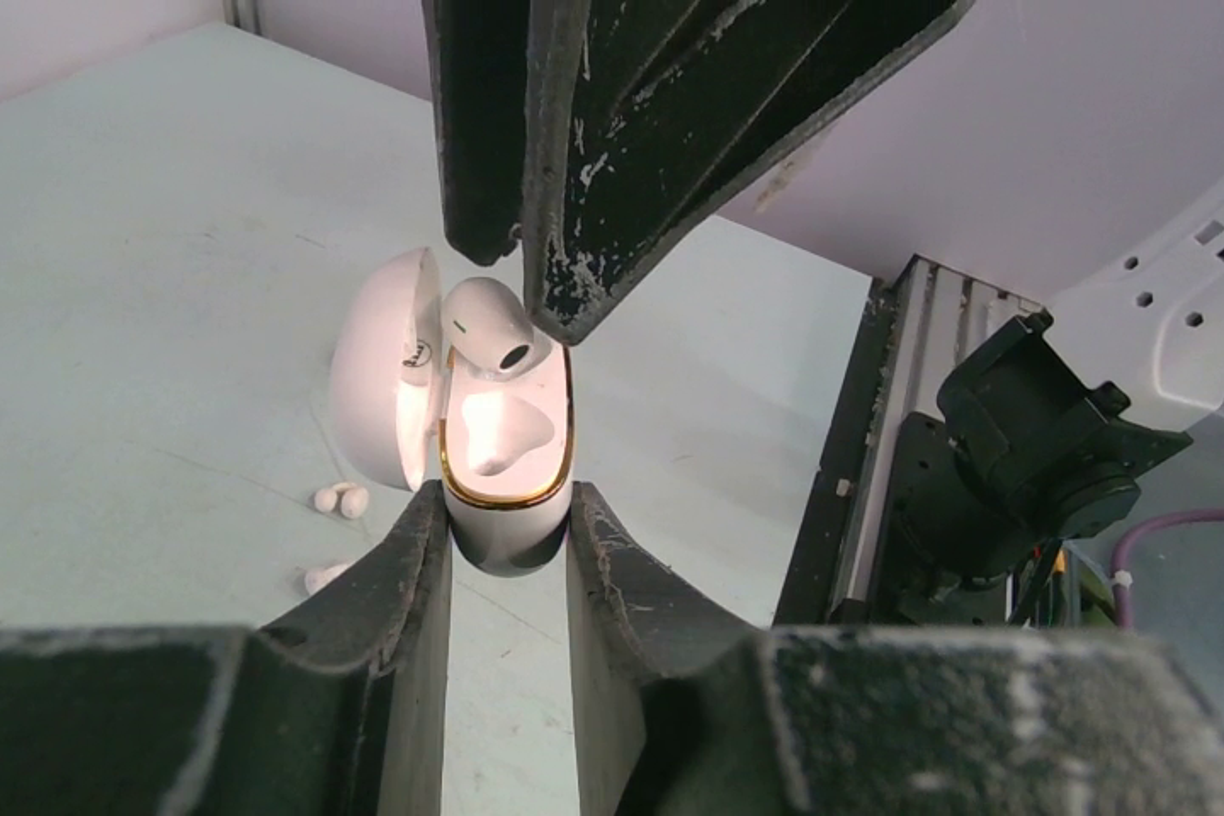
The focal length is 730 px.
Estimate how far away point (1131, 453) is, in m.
0.308
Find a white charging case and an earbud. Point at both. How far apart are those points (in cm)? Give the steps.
White charging case: at (410, 395), depth ≈ 11.6 cm
Earbud: at (485, 322), depth ≈ 13.1 cm
Offset in the image plane ≈ 1.7 cm
Depth offset = 13.1 - 11.6 = 1.5 cm
Distance = √(offset in the image plane² + depth offset²) = √(1.7² + 1.5²) = 2.3 cm
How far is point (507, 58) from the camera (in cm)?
12.9
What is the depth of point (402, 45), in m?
0.732
